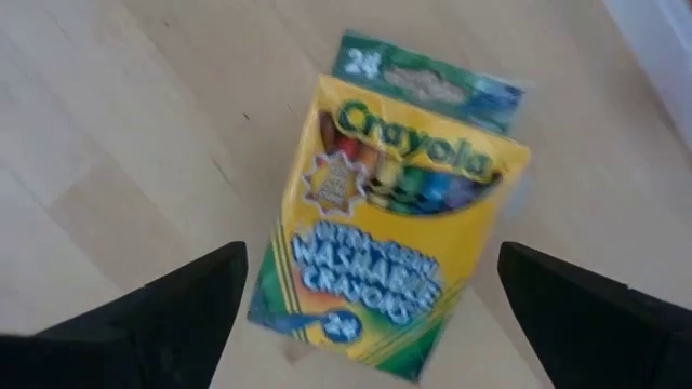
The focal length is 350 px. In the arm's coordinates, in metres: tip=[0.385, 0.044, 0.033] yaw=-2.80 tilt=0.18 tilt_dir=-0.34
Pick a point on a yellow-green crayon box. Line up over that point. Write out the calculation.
Yellow-green crayon box: pixel (390, 216)
Going straight down, the gripper lands at: (378, 241)
Offset right in the image ≈ 0.003 m
Offset up in the image ≈ 0.008 m
Image right, in the arm's axes = (cos(yaw), sin(yaw)) = (cos(-2.80), sin(-2.80)) = (-0.942, -0.335)
Image up, in the arm's axes = (-sin(yaw), cos(yaw)) = (0.335, -0.942)
Move = offset right × image right + offset up × image up = 0.003 × (-0.942, -0.335) + 0.008 × (0.335, -0.942) = (0.000, -0.009) m
Goal = tip + move = (0.385, 0.044) + (0.000, -0.009) = (0.385, 0.035) m
Distance to move = √(0.000² + (-0.009)²) = 0.009 m
Lined up before moving (within 0.02 m)? 0.009 < 0.02, so yes
